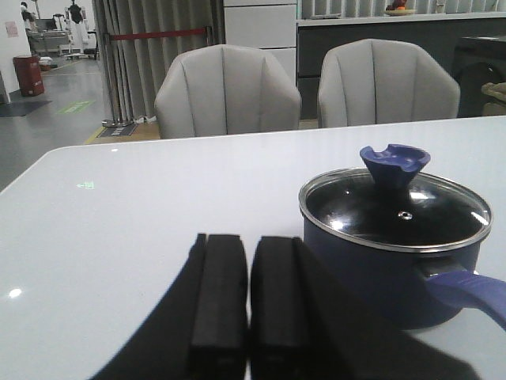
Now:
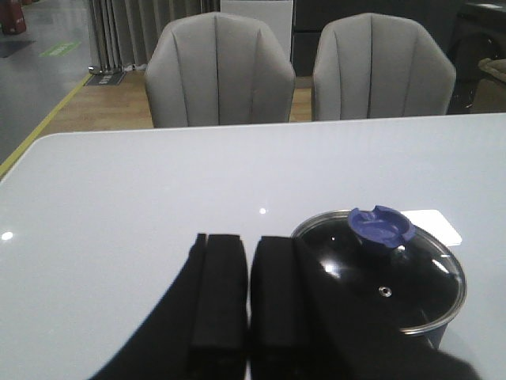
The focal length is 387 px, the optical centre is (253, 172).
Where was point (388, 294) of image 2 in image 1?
[408, 217]
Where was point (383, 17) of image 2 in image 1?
[382, 42]
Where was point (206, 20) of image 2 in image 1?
[213, 51]
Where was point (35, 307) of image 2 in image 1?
[39, 277]
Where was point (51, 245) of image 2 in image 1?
[59, 228]
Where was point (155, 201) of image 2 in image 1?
[164, 192]
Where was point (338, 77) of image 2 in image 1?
[343, 97]
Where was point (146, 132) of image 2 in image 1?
[152, 143]
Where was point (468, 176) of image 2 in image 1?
[483, 160]
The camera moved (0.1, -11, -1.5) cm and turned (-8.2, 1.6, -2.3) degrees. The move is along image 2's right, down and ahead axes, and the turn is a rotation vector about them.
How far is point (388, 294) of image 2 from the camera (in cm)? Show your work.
Same point in image 1: (408, 217)
Lens distortion: small
Corrected for the turn = (408, 217) rotated by (8.2, -1.6, 2.3) degrees = (394, 167)
Disparity in y = 167 − 294 = -127 px
Pixels from centre = 167 − 172 = -5 px
Depth = (focal length × move down − pixels from centre × move ahead) / disparity = (387 × (-11) − (-5) × (-1.5)) / (-127) = (-4257 − 7.5) / (-127) = -4264.5 / (-127) = 33.6 cm
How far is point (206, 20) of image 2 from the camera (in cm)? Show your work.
Same point in image 1: (213, 51)
Lens distortion: small
Corrected for the turn = (213, 51) rotated by (8.2, -1.6, 2.3) degrees = (206, -15)
Disparity in y = -15 − 20 = -35 px
Pixels from centre = -15 − 172 = -187 px
Depth = (focal length × move down − pixels from centre × move ahead) / disparity = (387 × (-11) − (-187) × (-1.5)) / (-35) = (-4257 − 280.5) / (-35) = -4537.5 / (-35) = 129.6 cm
